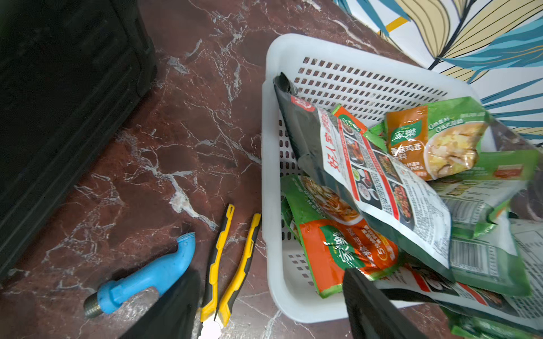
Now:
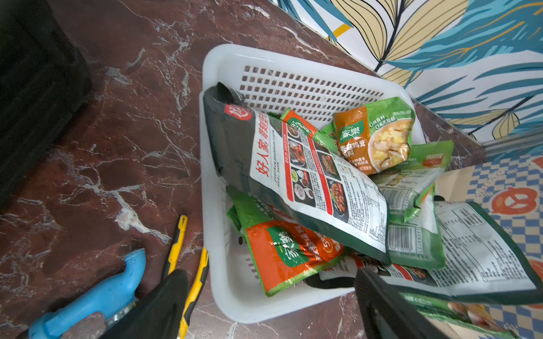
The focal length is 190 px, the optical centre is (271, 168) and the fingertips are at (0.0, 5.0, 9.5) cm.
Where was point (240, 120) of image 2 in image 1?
[307, 111]
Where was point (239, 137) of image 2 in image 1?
[308, 129]
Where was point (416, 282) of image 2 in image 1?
[492, 307]
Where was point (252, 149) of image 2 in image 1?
[321, 142]
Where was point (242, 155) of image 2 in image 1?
[313, 147]
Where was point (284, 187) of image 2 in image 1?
[349, 185]
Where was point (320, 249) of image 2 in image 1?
[375, 255]
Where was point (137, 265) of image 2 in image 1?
[188, 248]
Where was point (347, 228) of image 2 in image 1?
[412, 236]
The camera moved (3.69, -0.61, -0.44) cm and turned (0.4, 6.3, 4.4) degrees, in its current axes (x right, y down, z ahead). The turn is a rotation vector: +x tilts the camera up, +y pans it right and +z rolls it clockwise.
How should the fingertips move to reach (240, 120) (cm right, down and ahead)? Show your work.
Same point in image 1: (307, 111)
Lens distortion: small
Corrected for the turn = (307, 111) rotated by (-0.4, -6.3, -4.4) degrees = (281, 111)
Disparity in x = 281 - 240 = 41 px
Pixels from centre = 281 - 271 = 10 px
Depth = (focal length * move right - pixels from centre * move ahead) / disparity = (190 * 3.69 - 10 * (-0.44)) / 41 = (701.1 - (-4.4)) / 41 = 705.5 / 41 = 17.2 cm
Right of the camera: about -2.7 cm
Down from the camera: about -4.1 cm
From the fingertips = (right, down, depth) - fingertips = (-2.7, -4.1, 17.2) - (0.0, 5.0, 9.5) = (-2.7, -9.1, 7.7) cm
Between the fingers? no
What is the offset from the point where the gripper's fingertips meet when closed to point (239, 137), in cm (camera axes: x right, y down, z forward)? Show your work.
Same point in image 1: (308, 129)
Lens distortion: small
Corrected for the turn = (308, 129) rotated by (-0.4, -6.3, -4.4) degrees = (284, 129)
Disparity in x = 284 - 239 = 45 px
Pixels from centre = 284 - 271 = 13 px
Depth = (focal length * move right - pixels from centre * move ahead) / disparity = (190 * 3.69 - 13 * (-0.44)) / 45 = (701.1 - (-5.72)) / 45 = 706.82 / 45 = 15.7 cm
Right of the camera: about -2.6 cm
Down from the camera: about -2.4 cm
From the fingertips = (right, down, depth) - fingertips = (-2.6, -2.4, 15.7) - (0.0, 5.0, 9.5) = (-2.6, -7.4, 6.2) cm
Between the fingers? no
